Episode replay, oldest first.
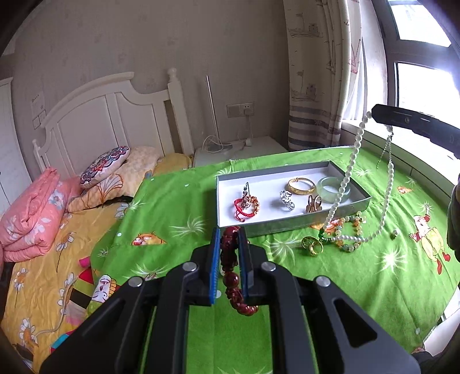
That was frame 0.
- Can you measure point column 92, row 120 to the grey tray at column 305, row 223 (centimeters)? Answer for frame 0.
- About 138.8 cm apart.
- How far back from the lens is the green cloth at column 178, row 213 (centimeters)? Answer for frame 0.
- Around 35.9 cm.
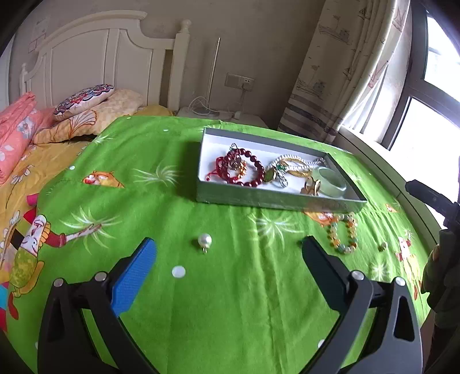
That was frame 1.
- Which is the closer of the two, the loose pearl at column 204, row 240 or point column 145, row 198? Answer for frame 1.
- Should be the loose pearl at column 204, row 240.
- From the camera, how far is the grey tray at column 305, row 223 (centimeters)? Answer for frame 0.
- Somewhere near 27.3 cm.
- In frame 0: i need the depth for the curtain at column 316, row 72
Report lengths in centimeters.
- 68.3 cm or so.
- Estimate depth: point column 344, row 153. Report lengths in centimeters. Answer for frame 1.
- 53.5 cm or so.
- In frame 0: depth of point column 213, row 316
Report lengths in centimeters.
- Around 17.7 cm.
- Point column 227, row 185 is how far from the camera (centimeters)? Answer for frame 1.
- I'd estimate 20.1 cm.
